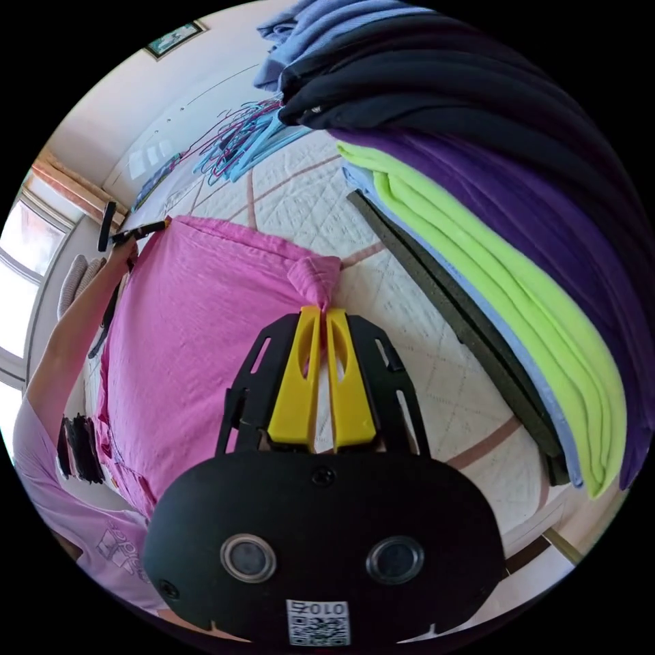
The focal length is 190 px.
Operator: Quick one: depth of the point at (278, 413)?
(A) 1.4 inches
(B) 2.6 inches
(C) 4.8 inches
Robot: (B) 2.6 inches
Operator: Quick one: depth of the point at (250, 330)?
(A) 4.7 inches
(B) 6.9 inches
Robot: (B) 6.9 inches
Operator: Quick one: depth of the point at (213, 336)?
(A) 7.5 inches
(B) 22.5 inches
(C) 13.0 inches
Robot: (A) 7.5 inches
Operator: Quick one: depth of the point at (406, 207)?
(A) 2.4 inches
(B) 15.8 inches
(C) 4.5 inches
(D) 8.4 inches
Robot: (C) 4.5 inches
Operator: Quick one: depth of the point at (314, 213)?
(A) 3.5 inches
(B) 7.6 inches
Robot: (B) 7.6 inches
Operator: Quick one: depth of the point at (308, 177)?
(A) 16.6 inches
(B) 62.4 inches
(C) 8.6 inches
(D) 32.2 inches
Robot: (C) 8.6 inches
